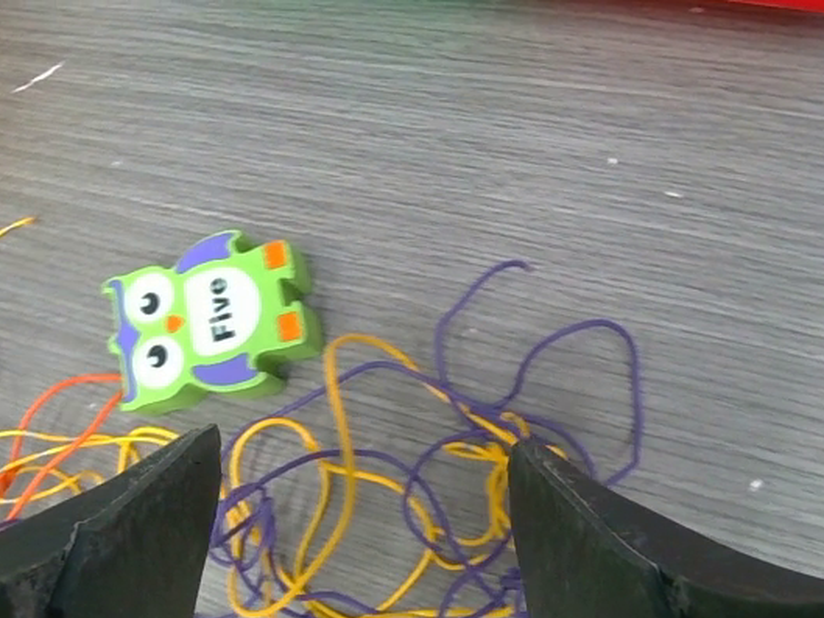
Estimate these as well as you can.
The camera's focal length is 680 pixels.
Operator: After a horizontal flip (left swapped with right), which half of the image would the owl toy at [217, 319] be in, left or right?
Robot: right
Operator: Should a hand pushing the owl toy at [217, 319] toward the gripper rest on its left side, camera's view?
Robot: yes
